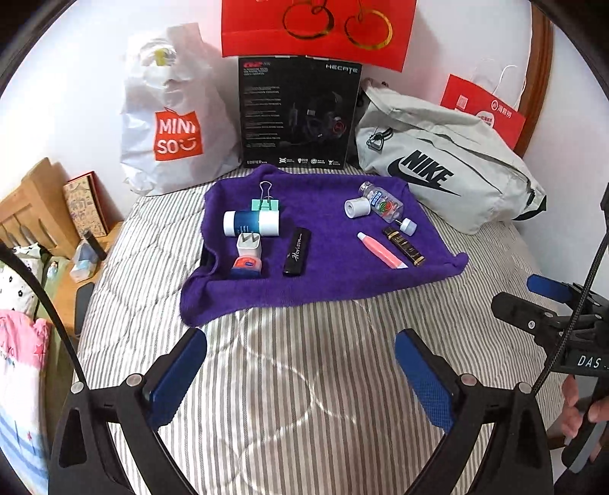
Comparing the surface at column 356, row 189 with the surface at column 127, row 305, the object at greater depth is the surface at column 356, row 189.
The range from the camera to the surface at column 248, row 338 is 24.1 cm.
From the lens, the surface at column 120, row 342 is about 21.8 cm away.
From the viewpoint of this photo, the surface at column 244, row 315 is 25.8 cm away.
